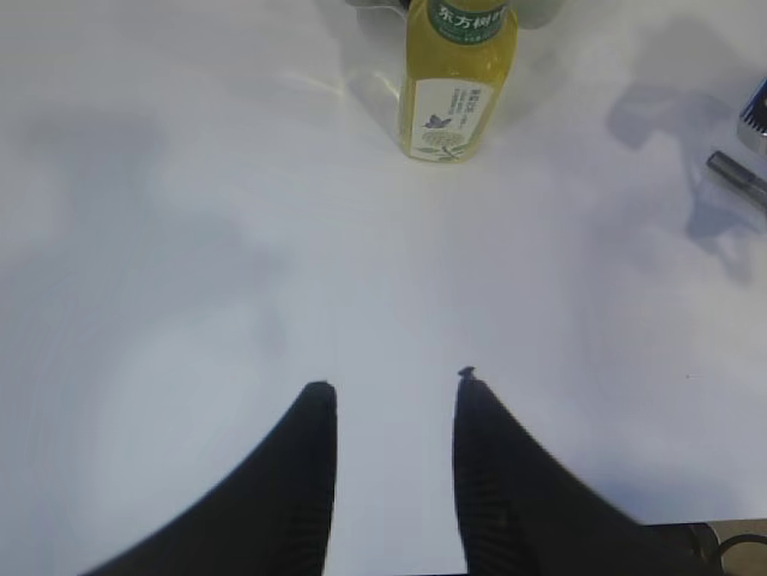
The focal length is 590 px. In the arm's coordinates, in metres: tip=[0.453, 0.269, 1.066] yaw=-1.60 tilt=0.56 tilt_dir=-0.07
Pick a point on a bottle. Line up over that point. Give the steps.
Bottle: pixel (461, 41)
Spot straight below the gripper: (376, 394)
Gap right in the image: about 0.040 m
Gap up in the image: about 0.181 m
Image right, in the arm's axes = (cos(yaw), sin(yaw)) = (cos(-1.60), sin(-1.60)) = (-0.029, -1.000)
Image up, in the arm's axes = (-sin(yaw), cos(yaw)) = (1.000, -0.029)
Move = gap right * image right + gap up * image up = 0.040 * (-0.029, -1.000) + 0.181 * (1.000, -0.029) = (0.180, -0.045) m
Goal = tip + move = (0.453, 0.269) + (0.180, -0.045) = (0.633, 0.224) m
Distance to move = sqrt(0.180^2 + (-0.045)^2) = 0.186 m
Lined up to begin with (within 0.02 m)? 0.186 >= 0.02, so no
